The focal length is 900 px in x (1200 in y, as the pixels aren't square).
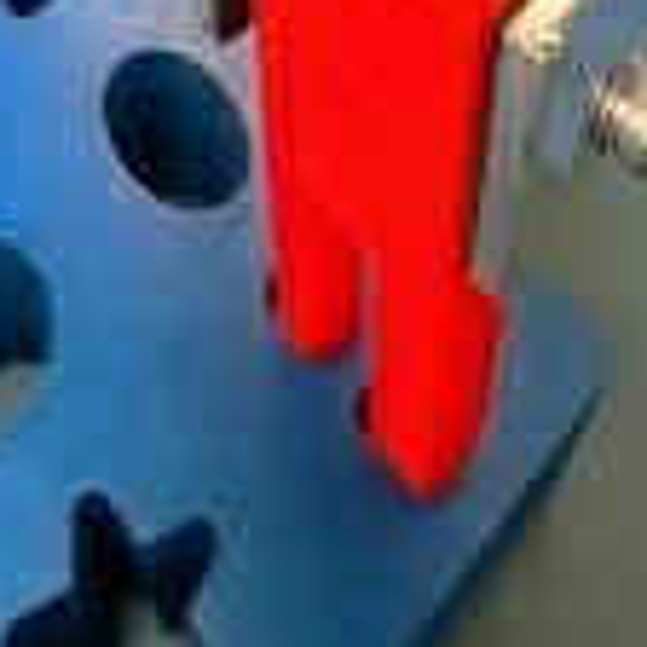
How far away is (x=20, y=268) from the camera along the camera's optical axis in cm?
22.5

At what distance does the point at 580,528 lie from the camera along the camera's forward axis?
9.90 inches

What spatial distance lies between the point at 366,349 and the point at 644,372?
0.343 feet

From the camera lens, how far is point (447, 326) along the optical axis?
149 millimetres

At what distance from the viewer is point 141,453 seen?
201 mm

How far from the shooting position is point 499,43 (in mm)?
112

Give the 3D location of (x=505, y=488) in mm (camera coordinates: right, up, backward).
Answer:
(41, -27, -202)

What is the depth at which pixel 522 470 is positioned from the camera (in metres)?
0.20

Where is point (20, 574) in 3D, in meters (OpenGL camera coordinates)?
(-0.064, -0.040, -0.190)

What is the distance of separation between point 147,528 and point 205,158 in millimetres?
101

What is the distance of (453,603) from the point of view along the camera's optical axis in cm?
20.9

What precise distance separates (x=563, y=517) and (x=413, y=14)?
0.534 feet

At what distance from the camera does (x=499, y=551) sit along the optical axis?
0.23 m

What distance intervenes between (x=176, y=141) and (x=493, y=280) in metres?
0.16

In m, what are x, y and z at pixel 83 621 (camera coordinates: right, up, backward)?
(-0.053, -0.050, -0.202)

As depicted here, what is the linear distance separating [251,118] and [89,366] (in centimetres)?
6.6

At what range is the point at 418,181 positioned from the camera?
0.437 ft

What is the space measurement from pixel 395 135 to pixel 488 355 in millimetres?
46
